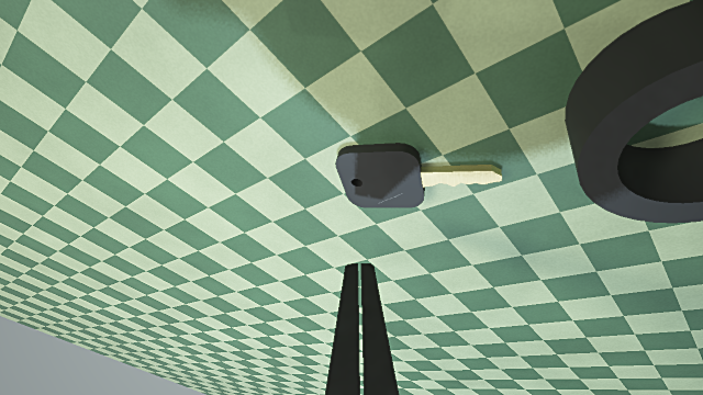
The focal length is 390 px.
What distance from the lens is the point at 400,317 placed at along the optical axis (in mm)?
219

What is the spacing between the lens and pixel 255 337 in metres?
0.30

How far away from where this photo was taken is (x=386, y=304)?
209 mm

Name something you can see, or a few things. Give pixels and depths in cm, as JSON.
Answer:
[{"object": "key", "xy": [399, 175], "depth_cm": 12.3}]

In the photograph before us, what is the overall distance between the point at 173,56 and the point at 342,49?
0.163 feet

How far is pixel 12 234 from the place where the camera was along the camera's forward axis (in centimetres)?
23.5

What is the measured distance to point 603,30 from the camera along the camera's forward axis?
82 mm

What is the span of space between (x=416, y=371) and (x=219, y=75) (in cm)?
25.7

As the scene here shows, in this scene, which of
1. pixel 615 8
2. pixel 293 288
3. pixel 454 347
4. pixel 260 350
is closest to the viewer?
pixel 615 8

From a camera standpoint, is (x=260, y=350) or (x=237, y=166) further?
(x=260, y=350)

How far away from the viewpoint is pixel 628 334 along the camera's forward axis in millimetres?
182

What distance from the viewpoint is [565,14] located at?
0.08 metres

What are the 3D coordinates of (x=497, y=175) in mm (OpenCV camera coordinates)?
(44, -7, 116)

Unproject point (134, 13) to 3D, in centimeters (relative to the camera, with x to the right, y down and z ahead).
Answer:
(-5.7, -4.8, 10.1)

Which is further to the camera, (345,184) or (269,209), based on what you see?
(269,209)

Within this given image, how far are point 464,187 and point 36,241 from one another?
257 mm

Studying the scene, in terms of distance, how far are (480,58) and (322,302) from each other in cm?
16.8

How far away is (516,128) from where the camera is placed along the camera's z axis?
10.6 centimetres
